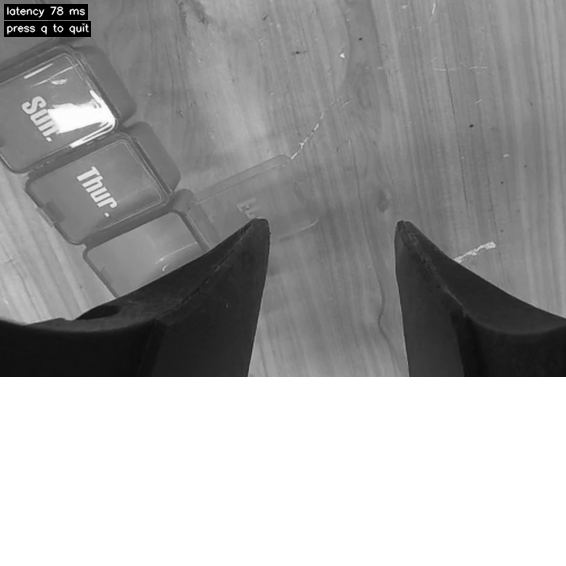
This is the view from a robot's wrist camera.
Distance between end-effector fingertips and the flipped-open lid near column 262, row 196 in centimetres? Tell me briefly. My estimate: 3.6 cm.
